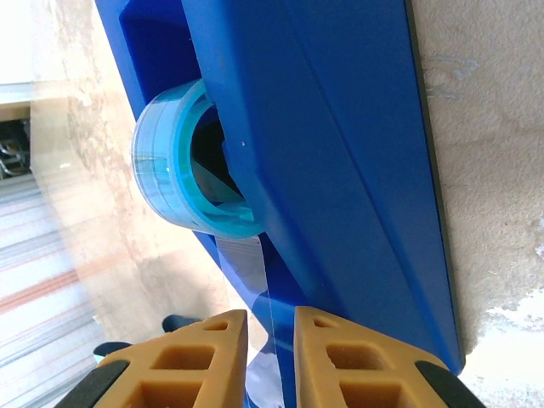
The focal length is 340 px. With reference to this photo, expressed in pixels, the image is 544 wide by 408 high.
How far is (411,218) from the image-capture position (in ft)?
0.307

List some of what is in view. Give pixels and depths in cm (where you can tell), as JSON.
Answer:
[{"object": "roll", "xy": [174, 162], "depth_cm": 7.0}, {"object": "tape dispenser", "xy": [340, 170], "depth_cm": 7.7}, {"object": "clear tape strip", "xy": [247, 264]}]

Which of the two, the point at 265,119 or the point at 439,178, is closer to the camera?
the point at 265,119

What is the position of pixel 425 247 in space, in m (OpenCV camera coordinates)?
(0.046, 0.014, 0.099)

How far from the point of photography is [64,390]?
2.440ft

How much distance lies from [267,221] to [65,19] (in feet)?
1.138

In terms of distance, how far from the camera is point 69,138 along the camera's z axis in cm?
43.4

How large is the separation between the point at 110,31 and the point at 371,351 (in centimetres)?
10.4

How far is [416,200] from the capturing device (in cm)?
9.5

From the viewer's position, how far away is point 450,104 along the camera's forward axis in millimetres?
97

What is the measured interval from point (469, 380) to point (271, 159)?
118mm

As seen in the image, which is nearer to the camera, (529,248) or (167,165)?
(167,165)

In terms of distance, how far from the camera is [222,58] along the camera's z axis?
0.203 feet

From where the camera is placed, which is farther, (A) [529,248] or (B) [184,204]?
(A) [529,248]

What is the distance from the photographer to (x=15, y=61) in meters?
0.478

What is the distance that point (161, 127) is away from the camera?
0.072 m

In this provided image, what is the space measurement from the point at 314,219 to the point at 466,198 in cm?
5.9

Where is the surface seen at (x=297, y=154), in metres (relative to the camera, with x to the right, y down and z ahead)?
(0.006, -0.010, 0.069)
